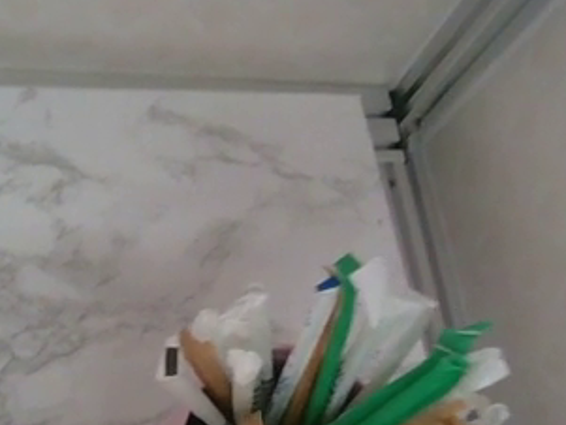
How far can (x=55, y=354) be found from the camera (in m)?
0.44

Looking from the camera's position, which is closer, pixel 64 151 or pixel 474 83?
pixel 64 151

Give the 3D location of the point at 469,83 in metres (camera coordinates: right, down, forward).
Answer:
(0.144, -0.098, 0.591)

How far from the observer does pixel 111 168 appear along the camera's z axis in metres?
0.51

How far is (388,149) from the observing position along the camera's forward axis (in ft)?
2.00

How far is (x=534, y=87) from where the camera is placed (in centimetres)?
53.2

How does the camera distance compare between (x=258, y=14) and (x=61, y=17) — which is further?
(x=258, y=14)

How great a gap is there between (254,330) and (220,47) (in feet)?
1.09

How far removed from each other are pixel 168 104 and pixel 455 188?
9.54 inches

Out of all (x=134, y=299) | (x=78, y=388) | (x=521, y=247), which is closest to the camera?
(x=78, y=388)

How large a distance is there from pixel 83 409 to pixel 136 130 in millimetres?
198

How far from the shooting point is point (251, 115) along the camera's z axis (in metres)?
0.56

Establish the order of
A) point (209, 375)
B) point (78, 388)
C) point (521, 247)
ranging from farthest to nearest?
1. point (521, 247)
2. point (78, 388)
3. point (209, 375)

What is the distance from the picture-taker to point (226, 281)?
1.628 ft

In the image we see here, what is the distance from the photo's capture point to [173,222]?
502 millimetres

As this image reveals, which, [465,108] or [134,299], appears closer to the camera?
[134,299]

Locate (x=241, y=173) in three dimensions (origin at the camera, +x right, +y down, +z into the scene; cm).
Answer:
(-3.0, -2.6, 53.7)

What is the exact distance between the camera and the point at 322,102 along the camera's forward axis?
590 mm

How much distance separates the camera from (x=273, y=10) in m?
0.53

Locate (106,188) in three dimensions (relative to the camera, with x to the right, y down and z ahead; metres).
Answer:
(-0.117, -0.015, 0.496)

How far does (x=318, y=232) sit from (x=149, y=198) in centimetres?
12.3

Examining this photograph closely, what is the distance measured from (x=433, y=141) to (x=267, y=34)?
0.18m
